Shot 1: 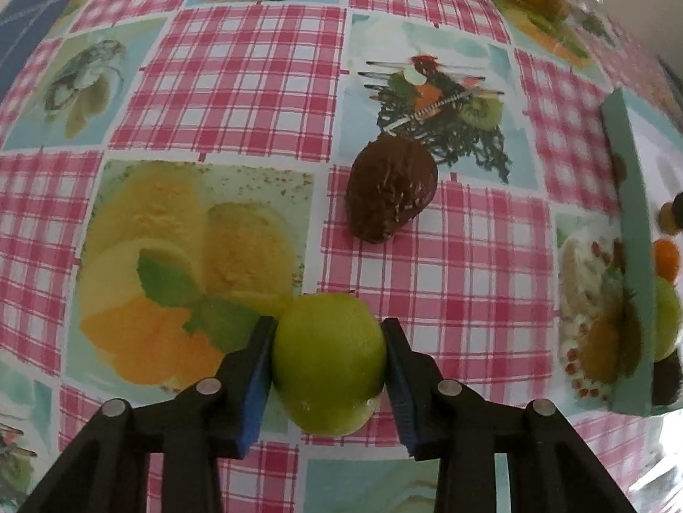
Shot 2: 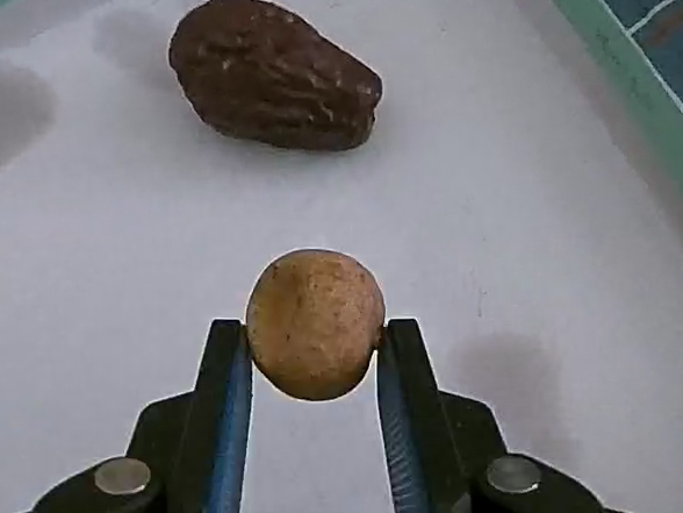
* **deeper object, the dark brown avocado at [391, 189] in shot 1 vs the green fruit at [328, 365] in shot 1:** the dark brown avocado
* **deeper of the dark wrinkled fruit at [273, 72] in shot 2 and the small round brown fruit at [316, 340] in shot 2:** the dark wrinkled fruit
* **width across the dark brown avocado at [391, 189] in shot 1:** 43 millimetres
